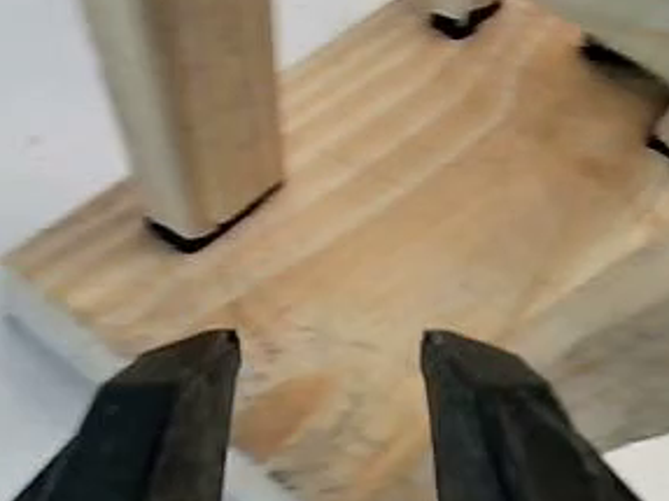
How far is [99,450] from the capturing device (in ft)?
0.215

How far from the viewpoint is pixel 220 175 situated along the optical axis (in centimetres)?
15.5

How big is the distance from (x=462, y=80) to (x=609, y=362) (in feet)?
0.540

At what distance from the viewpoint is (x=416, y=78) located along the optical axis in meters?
0.229

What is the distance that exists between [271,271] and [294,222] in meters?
0.017

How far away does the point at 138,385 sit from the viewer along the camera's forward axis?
0.243ft

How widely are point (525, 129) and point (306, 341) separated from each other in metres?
0.118

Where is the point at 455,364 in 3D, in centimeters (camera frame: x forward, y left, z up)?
(7.9, -1.4, -1.3)

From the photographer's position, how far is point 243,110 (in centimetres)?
15.3

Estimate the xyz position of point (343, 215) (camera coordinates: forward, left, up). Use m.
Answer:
(0.178, -0.002, 0.009)

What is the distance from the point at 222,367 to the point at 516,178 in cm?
13.7

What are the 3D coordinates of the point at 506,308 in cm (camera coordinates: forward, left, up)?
(16.9, -4.1, -1.4)

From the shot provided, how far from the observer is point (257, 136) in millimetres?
159

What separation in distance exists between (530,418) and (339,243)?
0.105 m

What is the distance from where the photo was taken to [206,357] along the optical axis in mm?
84

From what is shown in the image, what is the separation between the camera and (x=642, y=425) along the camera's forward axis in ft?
0.311

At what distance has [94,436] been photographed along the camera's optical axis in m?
0.067
